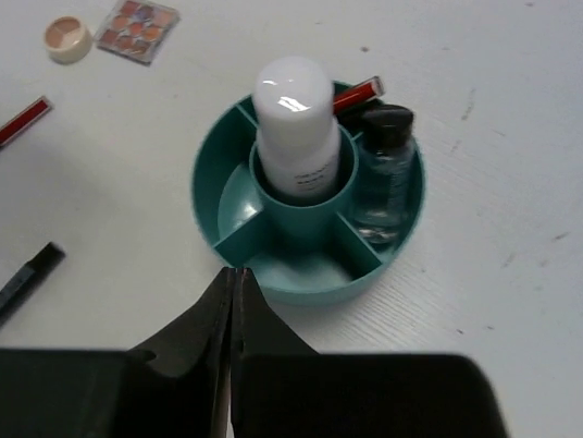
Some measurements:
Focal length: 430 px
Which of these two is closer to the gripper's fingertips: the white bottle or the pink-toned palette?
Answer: the white bottle
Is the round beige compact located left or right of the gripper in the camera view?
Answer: left
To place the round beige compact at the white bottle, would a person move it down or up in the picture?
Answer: down
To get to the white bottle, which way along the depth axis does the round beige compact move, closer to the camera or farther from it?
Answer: closer
